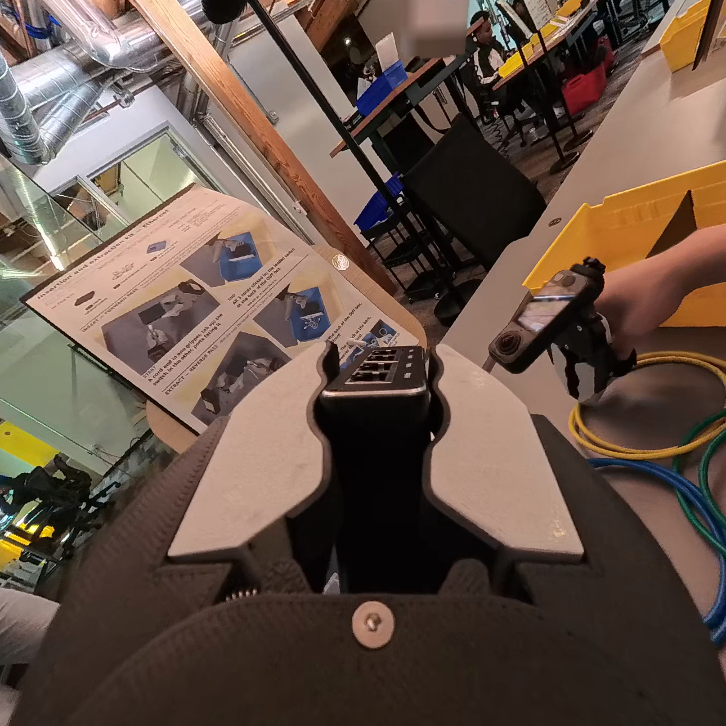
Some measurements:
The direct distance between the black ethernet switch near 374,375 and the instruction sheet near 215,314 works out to 1.3 feet.
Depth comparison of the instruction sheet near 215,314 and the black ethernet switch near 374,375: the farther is the instruction sheet.
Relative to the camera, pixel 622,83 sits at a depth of 11.4 feet.
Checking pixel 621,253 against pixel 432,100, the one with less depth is pixel 621,253.
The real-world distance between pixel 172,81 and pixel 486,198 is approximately 14.4 feet.
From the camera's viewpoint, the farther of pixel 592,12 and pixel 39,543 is pixel 39,543.
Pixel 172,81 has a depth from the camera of 13.0 feet.
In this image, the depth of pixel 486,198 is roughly 3.7 feet.
